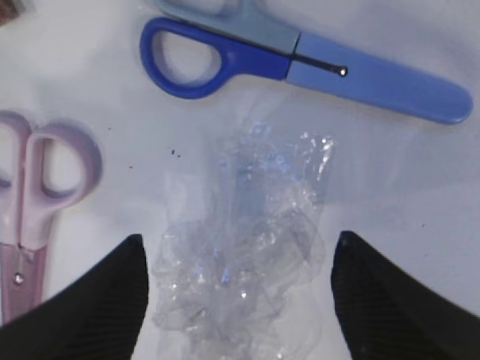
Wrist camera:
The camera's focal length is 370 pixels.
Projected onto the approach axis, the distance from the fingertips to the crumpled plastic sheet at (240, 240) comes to 3.3 cm.
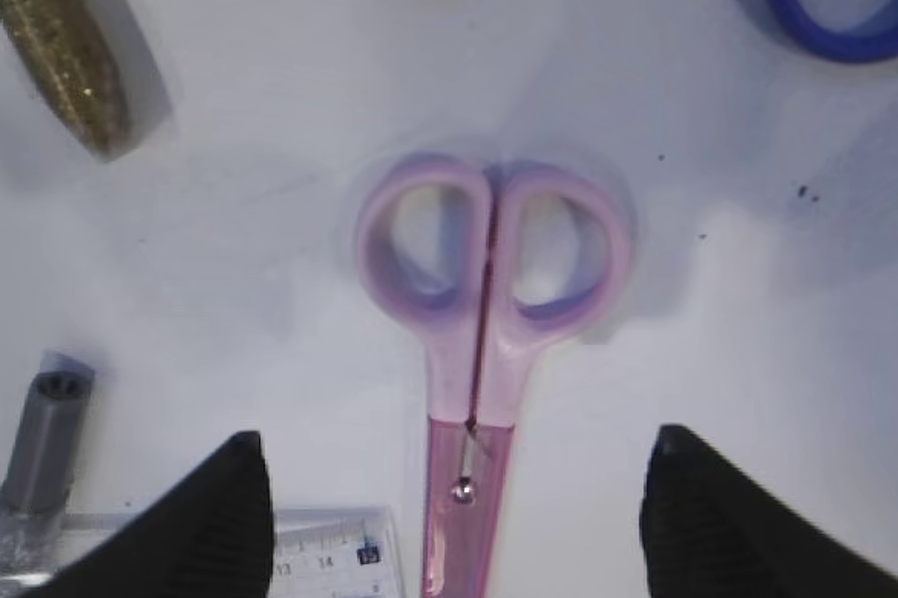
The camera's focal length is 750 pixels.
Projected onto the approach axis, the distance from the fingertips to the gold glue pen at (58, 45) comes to 3.7 cm.
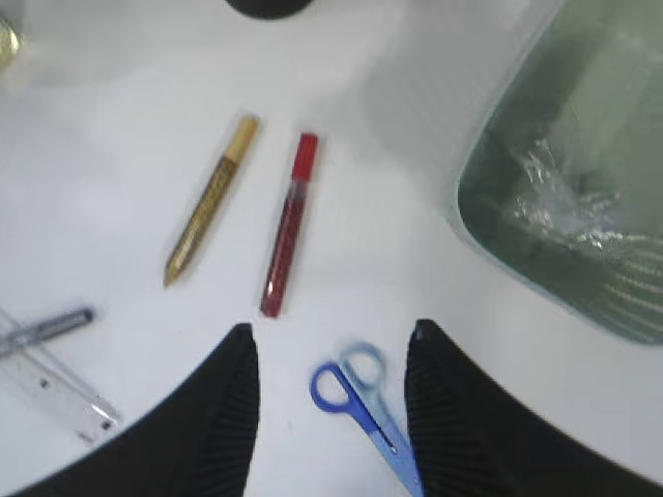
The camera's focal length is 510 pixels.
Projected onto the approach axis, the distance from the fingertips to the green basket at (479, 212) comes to 21.1 cm.
